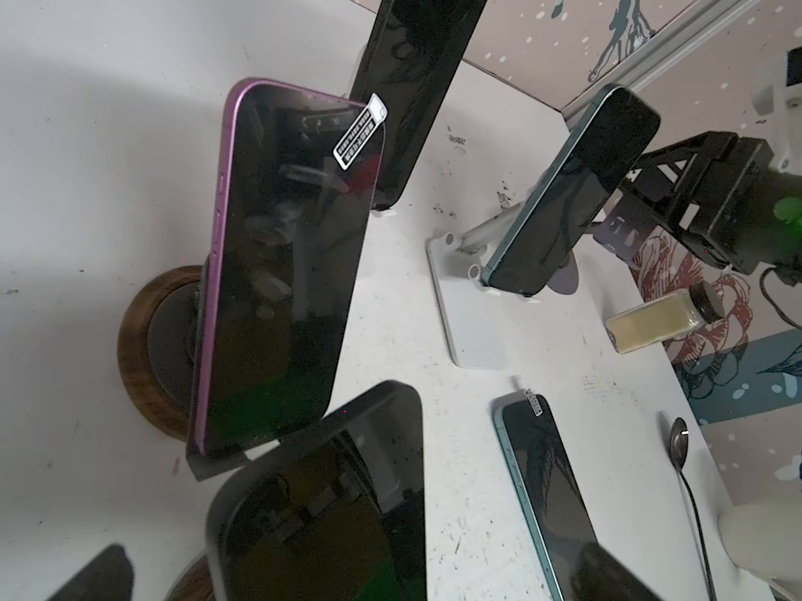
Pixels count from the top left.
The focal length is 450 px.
Input: How close are the fingertips to the purple phone @ (279, 258), distance-wise?
A. 5.1 cm B. 11.0 cm
Output: B
Input: In the end effector's frame, what is the left/right and up/down move toward the teal-edged phone @ (574, 190)?
A. right 15.7 cm, up 1.2 cm B. left 15.7 cm, up 1.2 cm
Output: A
Input: Would the hand remain short of the teal-edged phone @ (574, 190) following a 10 cm forward move along its axis?
A. Yes B. No
Output: A
